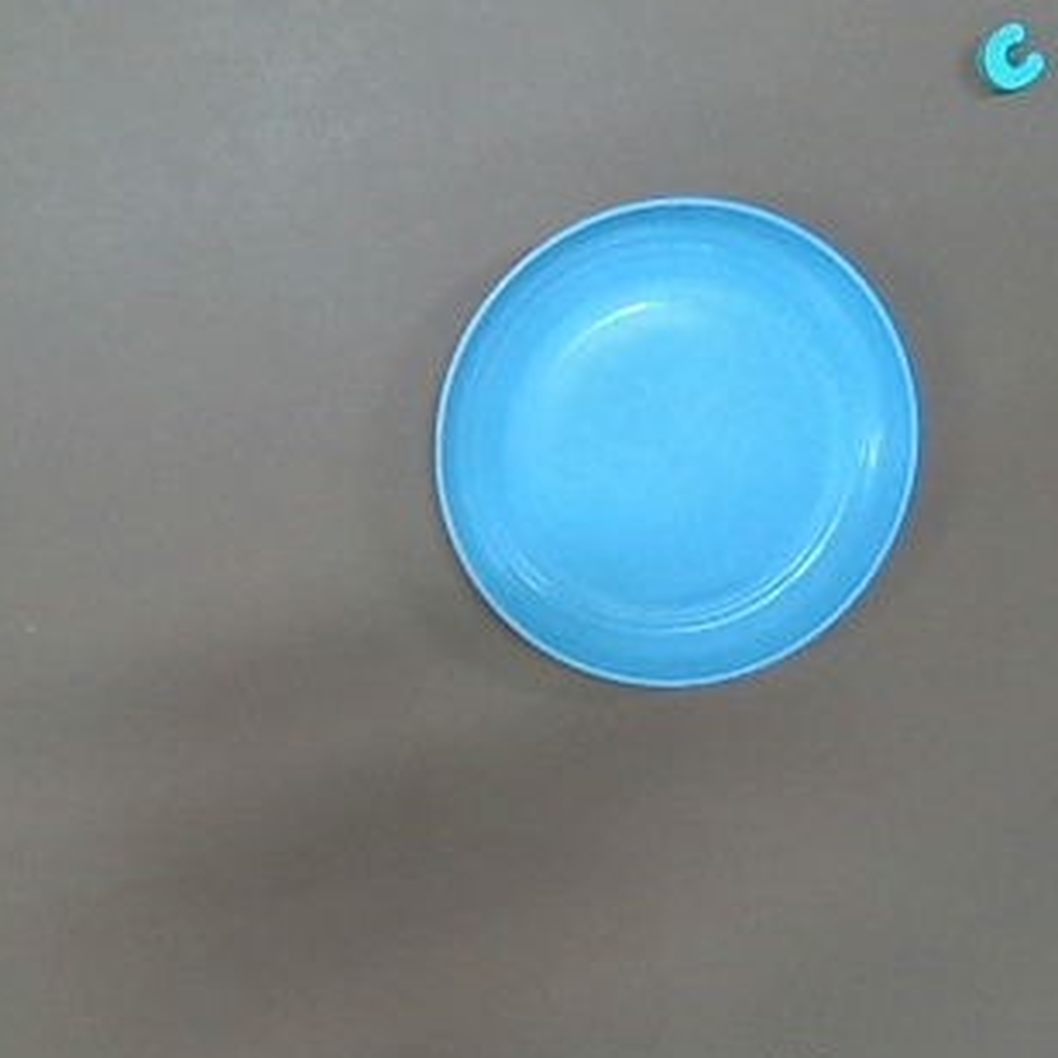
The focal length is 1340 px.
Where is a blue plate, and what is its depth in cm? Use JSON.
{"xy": [678, 413], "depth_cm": 55.3}
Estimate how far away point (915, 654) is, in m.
0.587
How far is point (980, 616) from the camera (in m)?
0.586
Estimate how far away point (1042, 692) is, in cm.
59.4
